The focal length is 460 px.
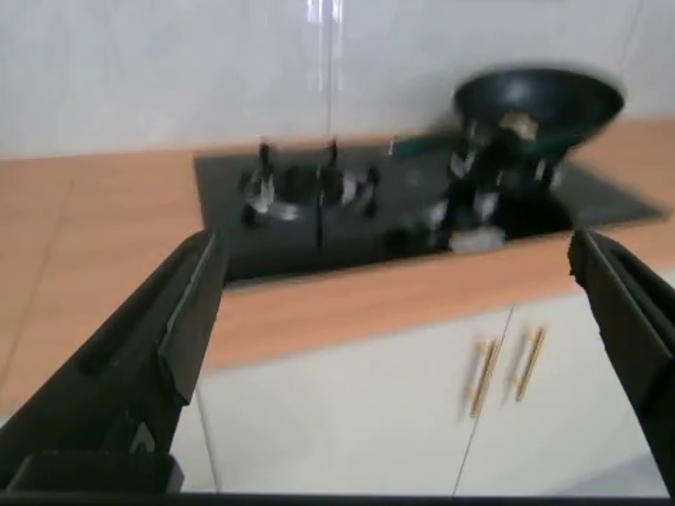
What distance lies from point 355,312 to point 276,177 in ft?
0.964

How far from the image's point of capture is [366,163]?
0.750 meters

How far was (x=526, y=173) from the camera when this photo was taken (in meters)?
0.660

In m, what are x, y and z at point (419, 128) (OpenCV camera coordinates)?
(0.163, -0.246, 0.894)

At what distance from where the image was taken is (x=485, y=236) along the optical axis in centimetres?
59.1

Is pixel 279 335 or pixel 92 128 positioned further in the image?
pixel 92 128

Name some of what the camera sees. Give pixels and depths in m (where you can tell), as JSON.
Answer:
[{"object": "pan", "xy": [537, 97]}, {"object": "hob", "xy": [411, 197], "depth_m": 0.669}]

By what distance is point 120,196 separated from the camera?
64.6 centimetres

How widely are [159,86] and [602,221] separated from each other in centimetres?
71.5

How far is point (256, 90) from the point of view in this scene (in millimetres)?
785

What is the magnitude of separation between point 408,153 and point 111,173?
1.519 ft

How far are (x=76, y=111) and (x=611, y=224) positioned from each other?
0.838 m

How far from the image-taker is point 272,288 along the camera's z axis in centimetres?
50.3

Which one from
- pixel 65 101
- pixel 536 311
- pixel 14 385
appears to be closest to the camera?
pixel 14 385

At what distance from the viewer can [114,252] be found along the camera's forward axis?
0.540m

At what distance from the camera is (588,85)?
0.719 meters

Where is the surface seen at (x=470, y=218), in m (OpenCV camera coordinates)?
(0.187, -0.048, 0.632)

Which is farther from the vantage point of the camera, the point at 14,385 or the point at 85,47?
the point at 85,47
